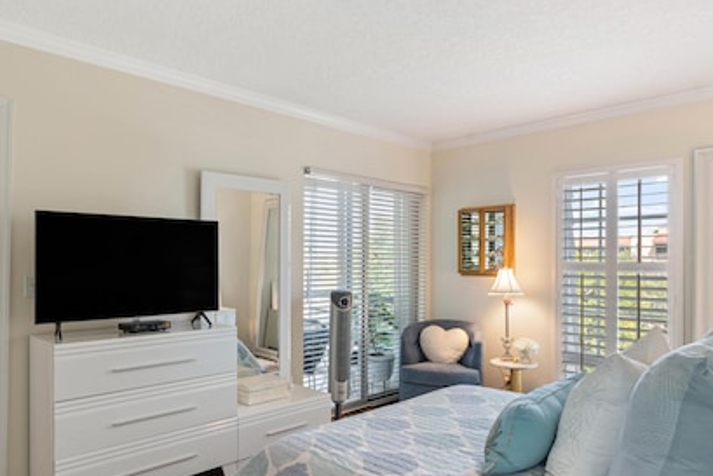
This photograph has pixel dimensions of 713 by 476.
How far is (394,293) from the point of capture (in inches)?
189

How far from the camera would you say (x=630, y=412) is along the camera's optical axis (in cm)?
124

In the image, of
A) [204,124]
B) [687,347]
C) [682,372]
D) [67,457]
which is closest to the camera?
[682,372]

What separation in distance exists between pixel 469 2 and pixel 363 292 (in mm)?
2725

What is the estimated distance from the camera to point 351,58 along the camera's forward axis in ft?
10.0

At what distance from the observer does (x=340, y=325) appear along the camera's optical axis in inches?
155

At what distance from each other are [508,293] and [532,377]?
0.75m

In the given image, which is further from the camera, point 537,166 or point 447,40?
point 537,166

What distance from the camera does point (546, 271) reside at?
4.12 metres

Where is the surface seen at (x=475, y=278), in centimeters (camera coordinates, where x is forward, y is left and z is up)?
(465, -111, -38)

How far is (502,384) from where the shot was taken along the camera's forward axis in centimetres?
438

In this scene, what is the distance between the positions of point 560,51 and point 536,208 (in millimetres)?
1620

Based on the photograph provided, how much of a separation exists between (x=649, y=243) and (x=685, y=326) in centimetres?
63

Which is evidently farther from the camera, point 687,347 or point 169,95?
point 169,95

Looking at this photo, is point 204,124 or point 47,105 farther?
point 204,124

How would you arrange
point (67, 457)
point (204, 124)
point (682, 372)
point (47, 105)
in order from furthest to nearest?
point (204, 124) → point (47, 105) → point (67, 457) → point (682, 372)

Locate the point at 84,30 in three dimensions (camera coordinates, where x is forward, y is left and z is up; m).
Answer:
(2.78, 1.41, 1.07)

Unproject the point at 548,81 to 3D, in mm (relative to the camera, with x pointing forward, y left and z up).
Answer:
(3318, -1249, 1008)

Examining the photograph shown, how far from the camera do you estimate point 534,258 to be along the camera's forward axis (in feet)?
13.8

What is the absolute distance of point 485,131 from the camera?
14.9 ft

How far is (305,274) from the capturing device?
4.10 metres

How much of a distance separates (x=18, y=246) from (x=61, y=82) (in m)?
0.93

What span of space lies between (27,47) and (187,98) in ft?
2.88
